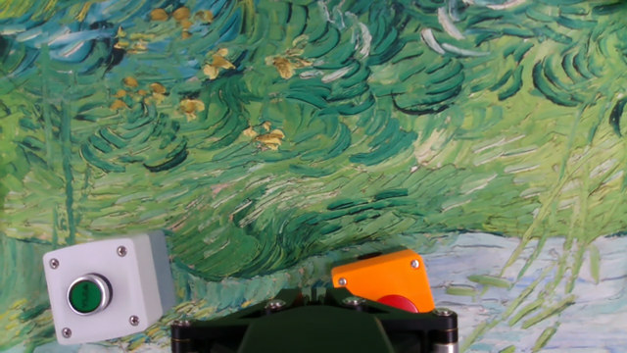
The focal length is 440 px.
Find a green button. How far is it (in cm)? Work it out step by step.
Location: (85, 293)
Opposite edges: (69, 297), (102, 297)
Size in pixels = 102 − 69 = 33 px
True size ≈ 2.4 cm
Depth = focal length × true size / size in pixels = 440 × 2.4 / 33 = 32.0 cm
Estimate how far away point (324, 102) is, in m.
0.411
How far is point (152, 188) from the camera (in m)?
0.409
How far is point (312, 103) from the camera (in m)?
0.411
